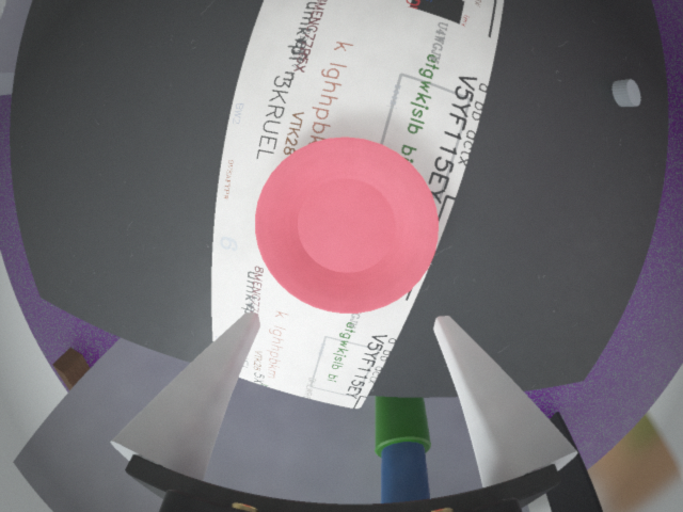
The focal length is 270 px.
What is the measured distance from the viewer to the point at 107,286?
0.959 feet

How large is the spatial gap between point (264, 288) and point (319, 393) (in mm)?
163

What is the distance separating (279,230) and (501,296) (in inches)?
8.96

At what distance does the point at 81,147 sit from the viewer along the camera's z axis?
213 millimetres

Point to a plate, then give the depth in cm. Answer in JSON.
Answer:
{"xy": [346, 225], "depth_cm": 22.4}

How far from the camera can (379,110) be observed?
189mm

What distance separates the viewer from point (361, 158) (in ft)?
0.629

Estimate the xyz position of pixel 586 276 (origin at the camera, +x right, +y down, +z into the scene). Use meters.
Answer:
(0.290, 0.025, 0.222)

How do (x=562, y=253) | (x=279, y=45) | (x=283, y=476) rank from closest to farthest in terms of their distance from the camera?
1. (x=279, y=45)
2. (x=562, y=253)
3. (x=283, y=476)

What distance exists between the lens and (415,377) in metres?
0.291

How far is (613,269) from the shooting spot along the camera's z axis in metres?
0.213

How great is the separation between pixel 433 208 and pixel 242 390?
654 mm

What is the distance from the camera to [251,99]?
0.191 metres

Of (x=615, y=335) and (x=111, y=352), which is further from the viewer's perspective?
(x=615, y=335)

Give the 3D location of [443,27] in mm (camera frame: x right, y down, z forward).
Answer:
(84, -190, 153)

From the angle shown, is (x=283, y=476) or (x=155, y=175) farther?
(x=283, y=476)

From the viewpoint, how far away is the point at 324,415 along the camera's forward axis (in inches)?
22.26

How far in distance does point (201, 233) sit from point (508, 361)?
0.386 m
